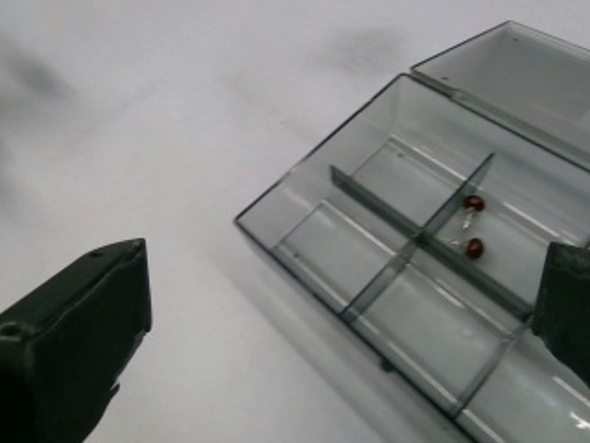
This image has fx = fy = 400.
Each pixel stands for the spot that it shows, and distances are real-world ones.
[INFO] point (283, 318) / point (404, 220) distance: 8.0 cm.
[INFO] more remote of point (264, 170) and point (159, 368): Point (264, 170).
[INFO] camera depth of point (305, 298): 20.7 cm.
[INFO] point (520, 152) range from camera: 19.2 cm.
